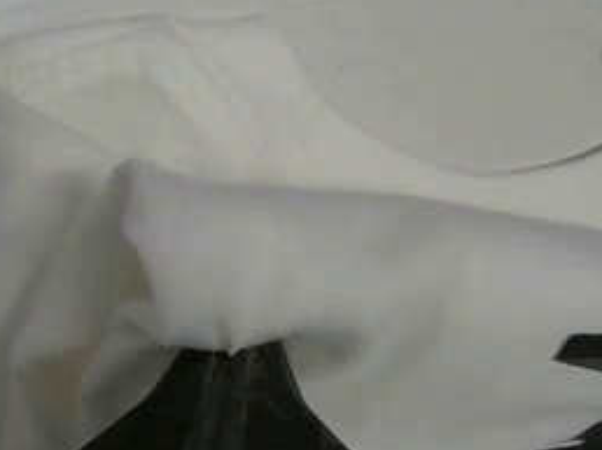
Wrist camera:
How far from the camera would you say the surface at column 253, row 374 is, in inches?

Roughly 4.6 in from the viewpoint.

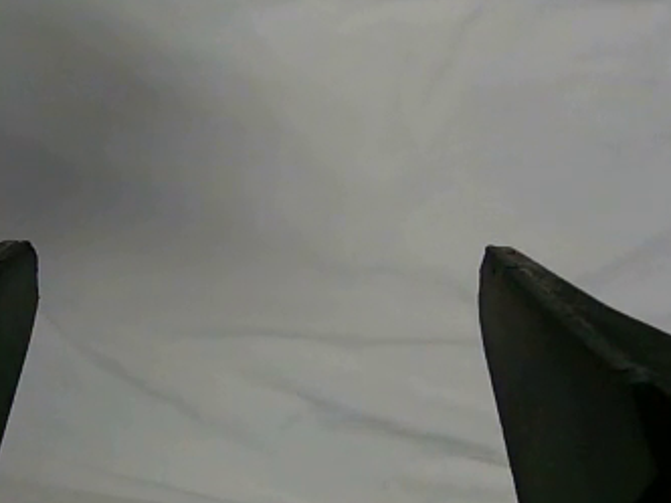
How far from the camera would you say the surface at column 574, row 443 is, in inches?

Roughly 4.1 in from the viewpoint.

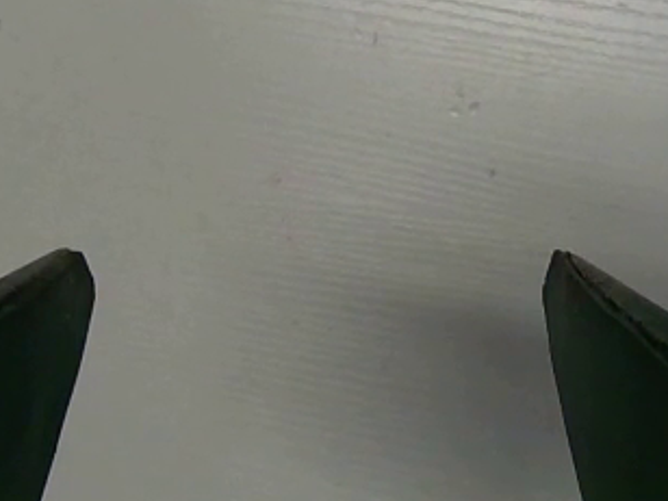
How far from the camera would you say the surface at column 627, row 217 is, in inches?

Roughly 10.8 in from the viewpoint.

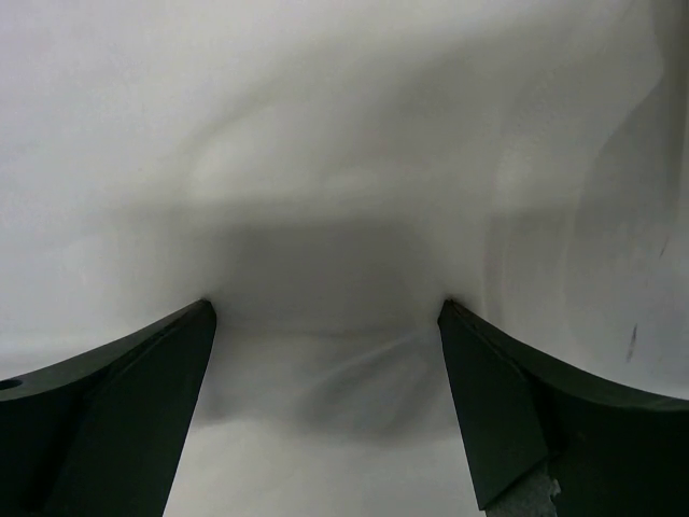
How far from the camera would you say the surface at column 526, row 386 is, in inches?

Roughly 3.2 in from the viewpoint.

